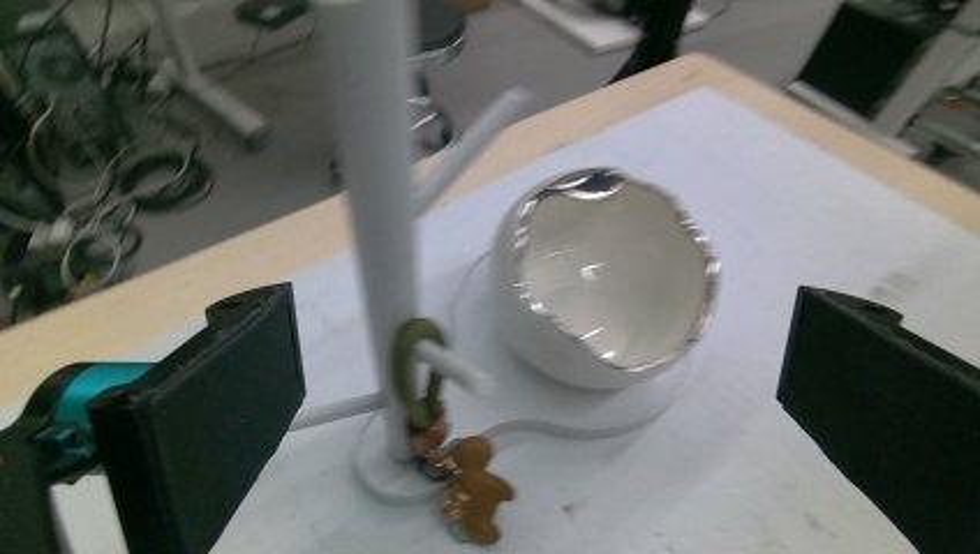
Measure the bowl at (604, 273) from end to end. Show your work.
Actual size ≈ 12.2 cm
Edges: (520, 200), (676, 357)
Size in pixels = √((676 − 520)² + (357 − 200)²) = 221 px
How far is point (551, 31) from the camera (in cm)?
213.1
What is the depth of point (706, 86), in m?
0.64
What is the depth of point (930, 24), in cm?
165.0
